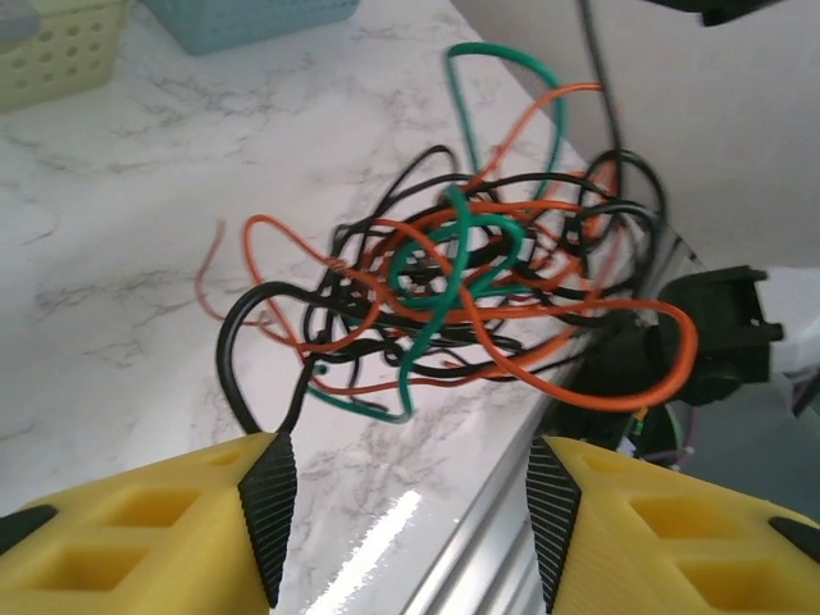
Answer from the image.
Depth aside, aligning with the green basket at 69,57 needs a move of 20.1 centimetres to the left and 5.9 centimetres up.
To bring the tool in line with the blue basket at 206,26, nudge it left.
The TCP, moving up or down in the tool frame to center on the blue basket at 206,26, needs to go 7.5 centimetres up.
